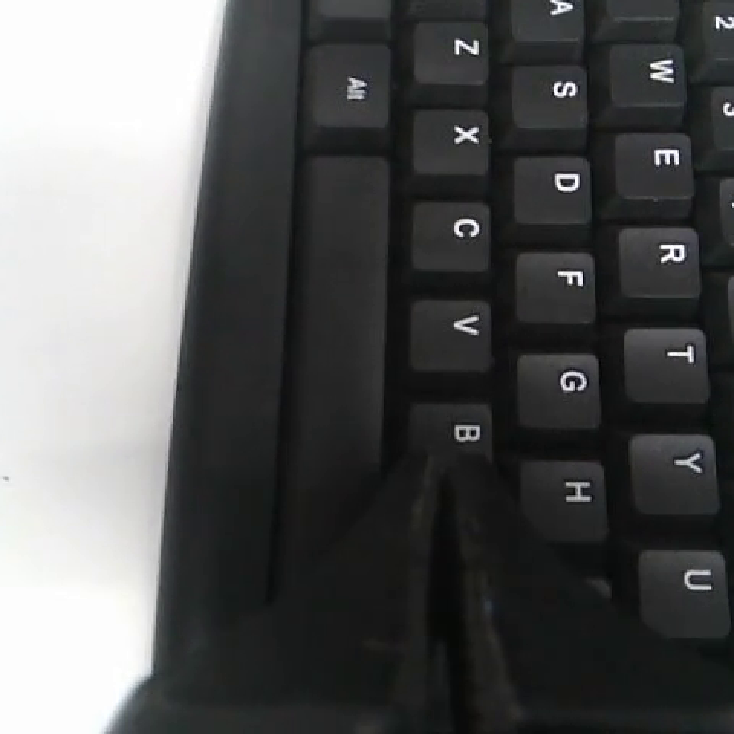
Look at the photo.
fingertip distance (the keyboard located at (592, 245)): 2.5 inches
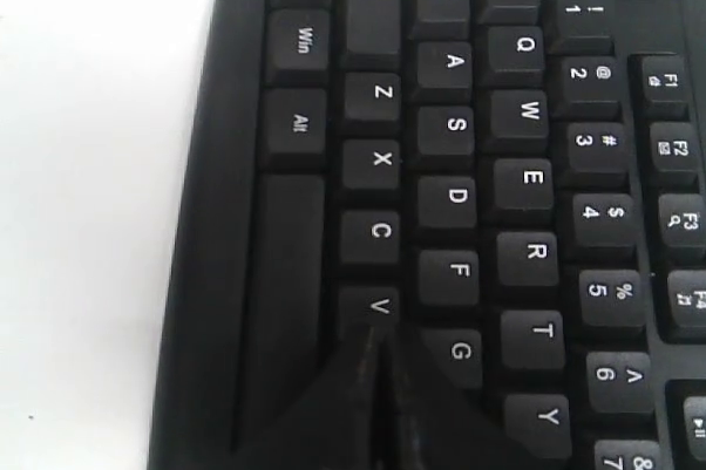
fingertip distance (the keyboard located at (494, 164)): 2.6 inches
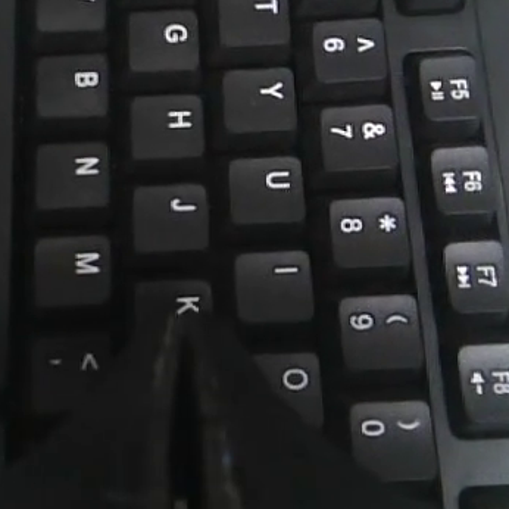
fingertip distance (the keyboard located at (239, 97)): 2.4 inches
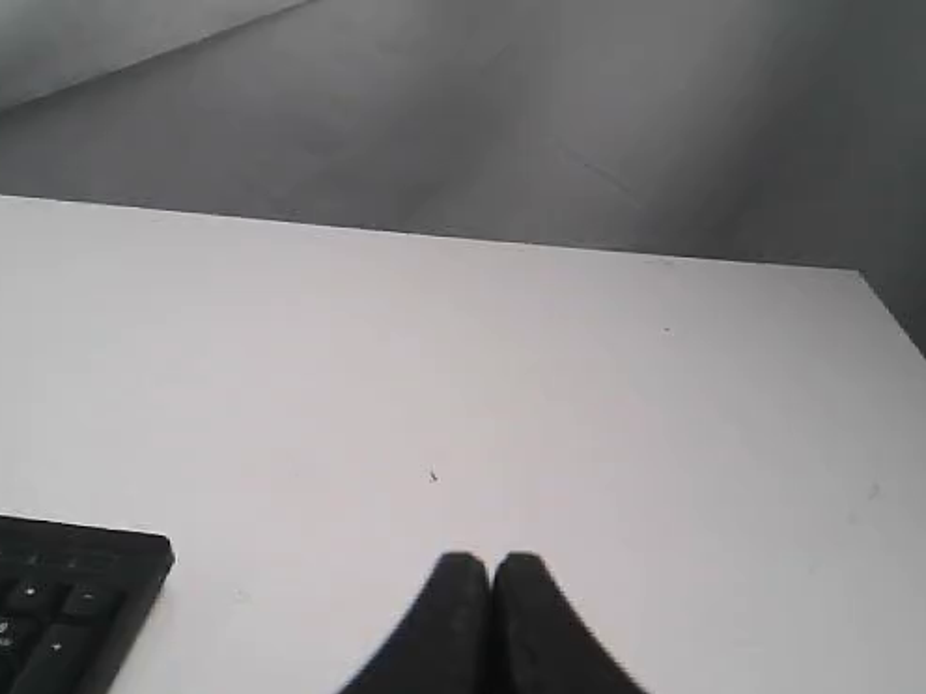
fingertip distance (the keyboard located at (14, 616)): 9.7 inches
